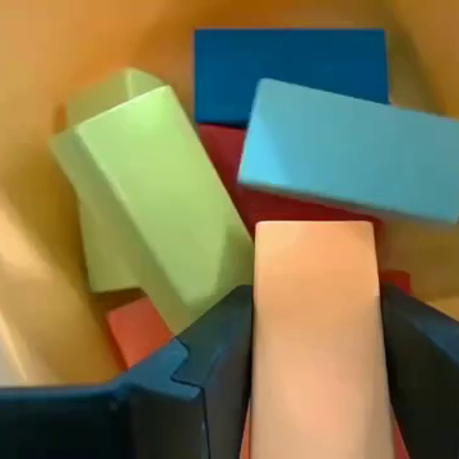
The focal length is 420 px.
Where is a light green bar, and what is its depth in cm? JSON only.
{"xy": [151, 191], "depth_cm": 10.2}
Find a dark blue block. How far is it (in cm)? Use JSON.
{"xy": [291, 70], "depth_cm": 11.9}
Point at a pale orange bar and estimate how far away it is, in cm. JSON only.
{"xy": [315, 306], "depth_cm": 9.3}
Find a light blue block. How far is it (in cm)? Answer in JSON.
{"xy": [355, 145], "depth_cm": 10.1}
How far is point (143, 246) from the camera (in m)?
0.102
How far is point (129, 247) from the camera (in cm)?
10.4
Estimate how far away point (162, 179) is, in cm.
10.3
